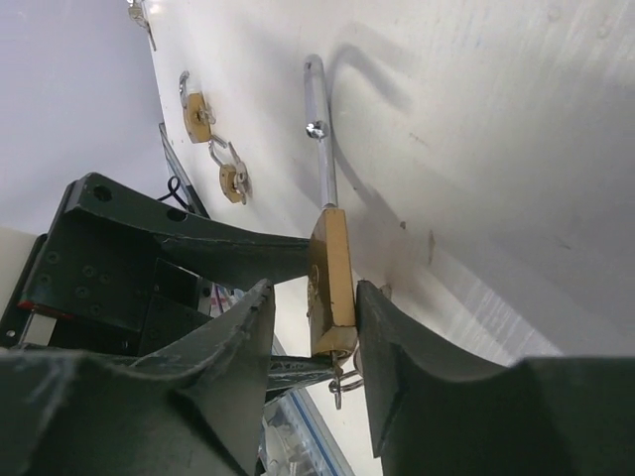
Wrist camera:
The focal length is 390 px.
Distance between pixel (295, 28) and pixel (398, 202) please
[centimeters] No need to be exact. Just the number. 11
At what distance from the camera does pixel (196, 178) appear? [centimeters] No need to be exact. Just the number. 54
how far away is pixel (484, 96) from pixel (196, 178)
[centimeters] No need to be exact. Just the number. 49
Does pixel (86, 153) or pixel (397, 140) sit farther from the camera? pixel (86, 153)
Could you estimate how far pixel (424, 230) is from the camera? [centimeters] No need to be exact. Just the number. 15
